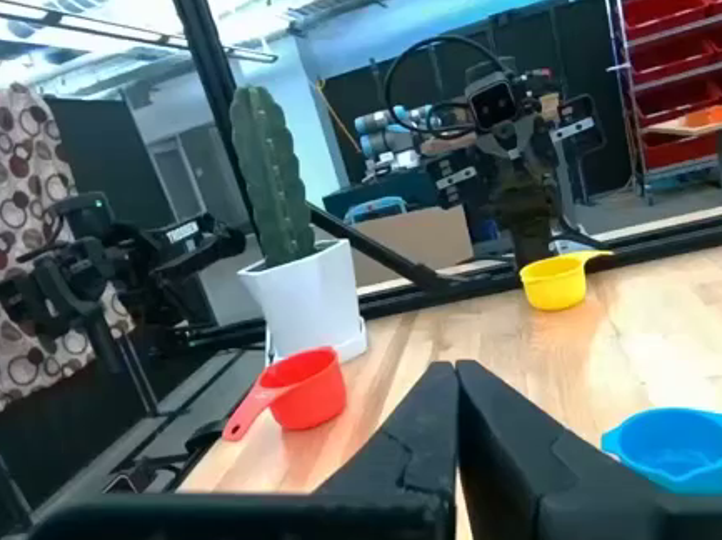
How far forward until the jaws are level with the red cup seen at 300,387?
35.2 centimeters
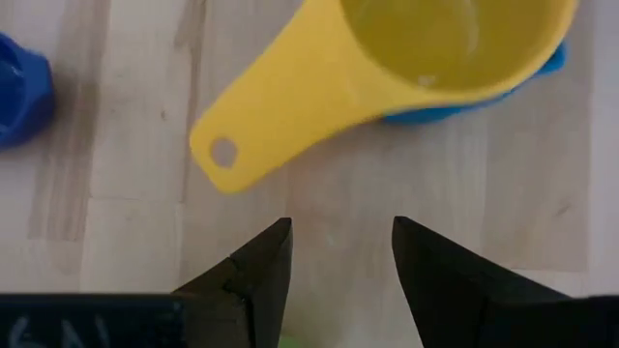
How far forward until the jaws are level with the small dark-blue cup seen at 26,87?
3.5 centimeters
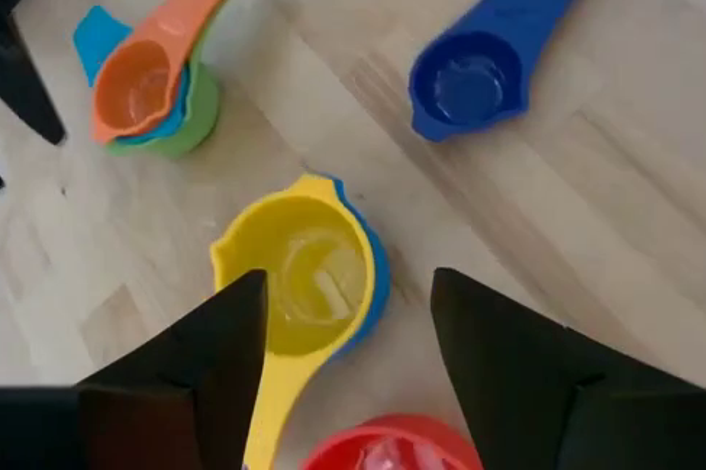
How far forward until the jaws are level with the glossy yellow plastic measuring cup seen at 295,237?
12.1 centimeters
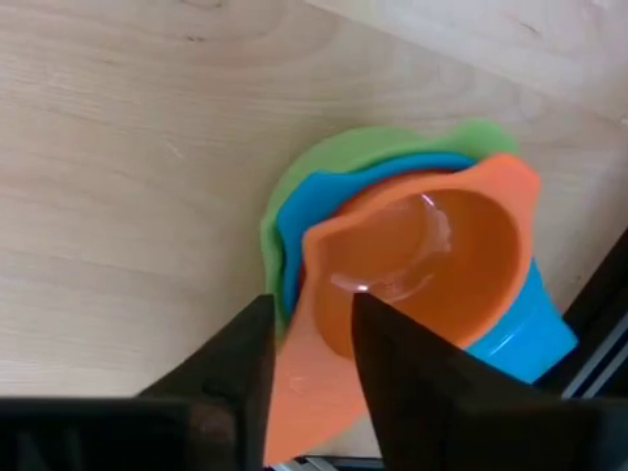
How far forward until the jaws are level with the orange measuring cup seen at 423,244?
2.8 centimeters
